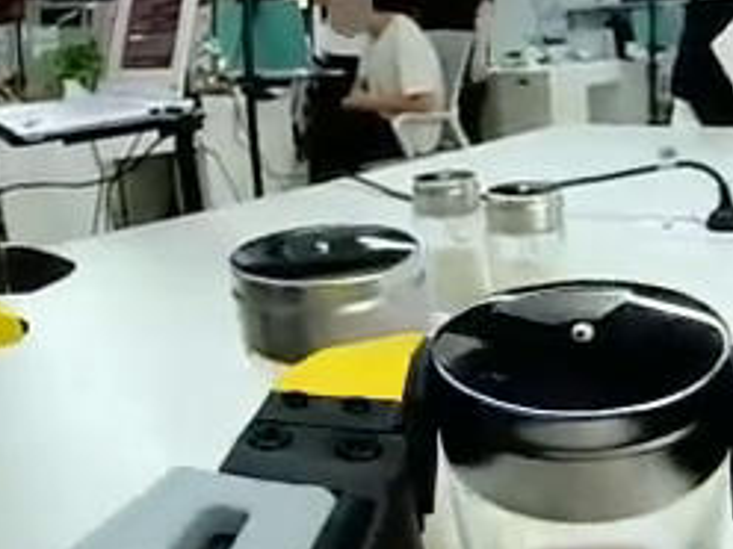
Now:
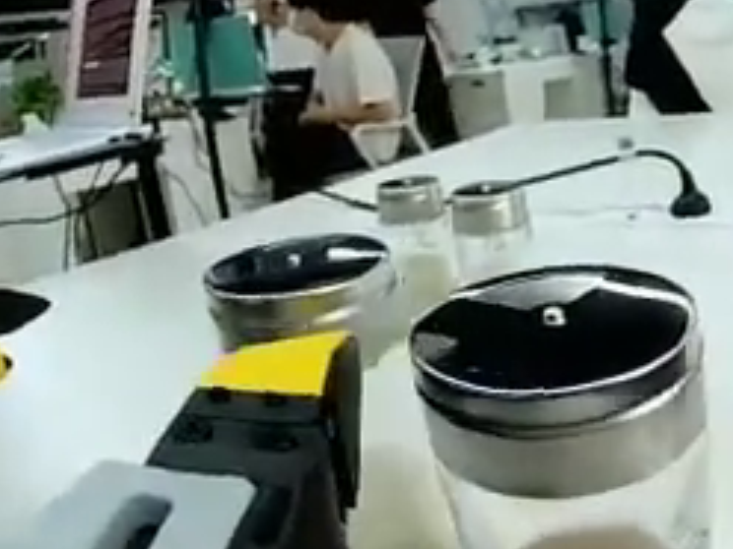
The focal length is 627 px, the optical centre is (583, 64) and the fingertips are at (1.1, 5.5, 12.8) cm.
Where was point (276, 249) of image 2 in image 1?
[306, 234]
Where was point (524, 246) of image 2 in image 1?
[556, 249]
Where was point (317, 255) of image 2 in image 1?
[347, 243]
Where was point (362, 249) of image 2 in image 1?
[393, 240]
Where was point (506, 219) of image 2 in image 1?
[541, 221]
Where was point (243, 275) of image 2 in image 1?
[271, 259]
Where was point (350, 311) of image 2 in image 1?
[374, 303]
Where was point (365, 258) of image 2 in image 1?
[395, 250]
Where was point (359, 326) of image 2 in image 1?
[391, 321]
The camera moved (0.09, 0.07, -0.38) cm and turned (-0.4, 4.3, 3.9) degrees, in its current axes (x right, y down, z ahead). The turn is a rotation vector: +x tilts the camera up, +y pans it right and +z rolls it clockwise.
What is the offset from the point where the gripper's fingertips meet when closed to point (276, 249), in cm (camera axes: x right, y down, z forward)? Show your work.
Same point in image 1: (306, 234)
Lens distortion: too large to triangulate
Depth ≈ 16.0 cm
Right of the camera ≈ -8.9 cm
Down from the camera ≈ 5.4 cm
From the fingertips = (right, down, depth) − fingertips = (-8.9, 5.4, 16.0) − (1.1, 5.5, 12.8) = (-10.0, -0.1, 3.2) cm
Is that point where the fingertips would close? no
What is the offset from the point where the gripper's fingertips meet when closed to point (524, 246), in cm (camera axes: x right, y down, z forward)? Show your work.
Same point in image 1: (556, 249)
Lens distortion: small
Corrected for the turn = (556, 249) rotated by (0.4, -4.3, -3.9) degrees = (521, 248)
Shift in x = 521 − 524 = -3 px, too small to triangulate
Depth ≈ 35.8 cm
Right of the camera ≈ -3.5 cm
Down from the camera ≈ 10.8 cm
From the fingertips = (right, down, depth) − fingertips = (-3.5, 10.8, 35.8) − (1.1, 5.5, 12.8) = (-4.6, 5.3, 23.0) cm
Is that point where the fingertips would close? no
